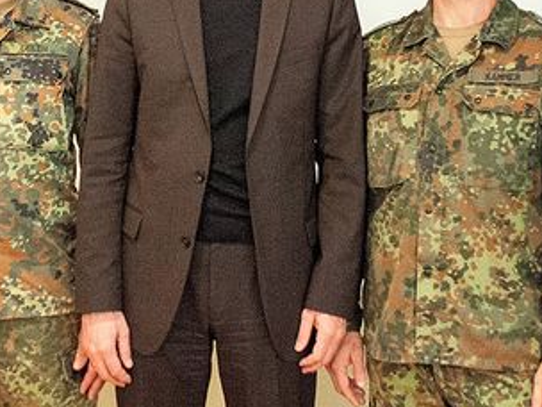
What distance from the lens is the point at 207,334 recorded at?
2.16 meters

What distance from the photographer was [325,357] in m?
2.15

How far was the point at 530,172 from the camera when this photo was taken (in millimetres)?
2220

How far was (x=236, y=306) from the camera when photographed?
6.95 ft

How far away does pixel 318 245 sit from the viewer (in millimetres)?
2207

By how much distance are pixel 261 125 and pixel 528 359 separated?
69 cm

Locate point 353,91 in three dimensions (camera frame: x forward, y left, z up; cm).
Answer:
(221, -16, 23)

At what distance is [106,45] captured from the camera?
2.16m

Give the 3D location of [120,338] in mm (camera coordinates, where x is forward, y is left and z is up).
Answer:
(2111, 301, -270)

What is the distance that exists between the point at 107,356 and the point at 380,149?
0.70 meters

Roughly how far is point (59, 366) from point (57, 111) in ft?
1.75

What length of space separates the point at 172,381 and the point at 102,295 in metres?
0.22

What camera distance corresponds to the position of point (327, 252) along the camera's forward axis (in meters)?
2.15

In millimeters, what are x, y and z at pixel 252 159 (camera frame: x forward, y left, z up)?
(2098, 39, 86)

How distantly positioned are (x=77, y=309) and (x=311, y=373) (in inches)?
19.2

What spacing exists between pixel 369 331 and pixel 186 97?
0.62 m

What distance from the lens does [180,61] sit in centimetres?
210

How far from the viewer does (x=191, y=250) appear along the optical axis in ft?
6.86
